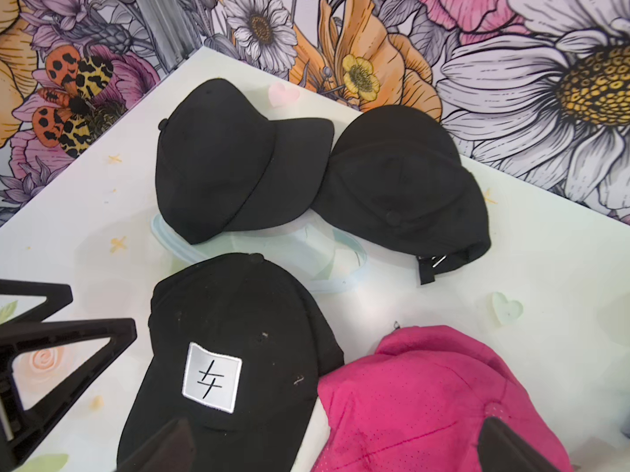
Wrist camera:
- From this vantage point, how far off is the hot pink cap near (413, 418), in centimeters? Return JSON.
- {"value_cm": 21.9}
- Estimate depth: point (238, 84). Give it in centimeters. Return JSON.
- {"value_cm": 48.6}
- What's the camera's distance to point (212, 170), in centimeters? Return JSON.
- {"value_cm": 34.6}
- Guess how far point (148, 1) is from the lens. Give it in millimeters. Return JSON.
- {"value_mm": 473}
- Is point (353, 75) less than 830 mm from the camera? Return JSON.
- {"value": true}
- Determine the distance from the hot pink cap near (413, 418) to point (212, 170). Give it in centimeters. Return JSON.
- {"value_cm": 30.5}
